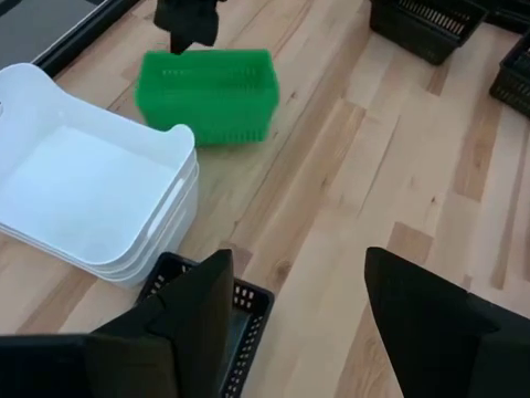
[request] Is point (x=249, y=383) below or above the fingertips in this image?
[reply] below
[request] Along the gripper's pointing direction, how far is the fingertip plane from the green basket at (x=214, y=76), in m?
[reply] 0.386m
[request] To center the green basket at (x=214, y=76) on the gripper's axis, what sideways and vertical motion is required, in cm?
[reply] 7.7cm to the left; 5.1cm up
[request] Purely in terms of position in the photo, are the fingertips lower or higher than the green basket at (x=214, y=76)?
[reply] lower
